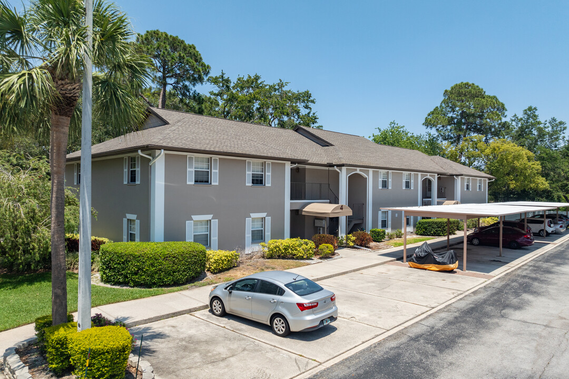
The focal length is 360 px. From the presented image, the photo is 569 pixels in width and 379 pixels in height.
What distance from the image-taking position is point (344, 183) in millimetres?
24922

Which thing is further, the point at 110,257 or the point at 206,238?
the point at 206,238

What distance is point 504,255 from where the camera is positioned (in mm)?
23031

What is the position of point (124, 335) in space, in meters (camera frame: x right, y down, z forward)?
(-3.14, 2.85, 7.02)

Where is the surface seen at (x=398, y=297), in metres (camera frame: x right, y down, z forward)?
(4.24, 4.02, 13.38)

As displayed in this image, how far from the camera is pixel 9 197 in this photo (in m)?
13.8

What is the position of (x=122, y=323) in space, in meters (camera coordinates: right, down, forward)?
(-3.98, 3.29, 8.81)

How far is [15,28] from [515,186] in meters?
55.3

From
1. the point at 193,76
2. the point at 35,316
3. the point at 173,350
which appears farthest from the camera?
the point at 193,76

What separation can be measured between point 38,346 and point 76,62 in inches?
248

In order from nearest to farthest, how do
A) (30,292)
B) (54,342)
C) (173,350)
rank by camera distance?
(54,342) → (173,350) → (30,292)

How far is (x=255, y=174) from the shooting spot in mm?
19953

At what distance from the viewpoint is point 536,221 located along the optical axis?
109 feet

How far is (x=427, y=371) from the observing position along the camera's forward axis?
755cm

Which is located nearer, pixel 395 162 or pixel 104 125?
pixel 104 125

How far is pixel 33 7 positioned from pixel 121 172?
12604 millimetres

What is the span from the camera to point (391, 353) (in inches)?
334

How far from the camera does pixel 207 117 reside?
79.9 feet

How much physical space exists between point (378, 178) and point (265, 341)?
69.1ft

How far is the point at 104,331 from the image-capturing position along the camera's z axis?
704 cm

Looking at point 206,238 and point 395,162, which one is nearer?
point 206,238

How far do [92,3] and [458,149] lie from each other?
185 feet

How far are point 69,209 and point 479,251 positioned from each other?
961 inches
